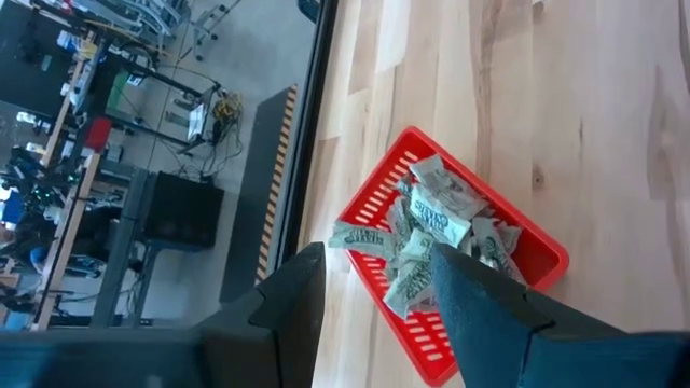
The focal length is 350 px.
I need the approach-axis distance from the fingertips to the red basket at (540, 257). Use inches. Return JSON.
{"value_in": 4.2}
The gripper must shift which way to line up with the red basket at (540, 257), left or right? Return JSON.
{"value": "right"}
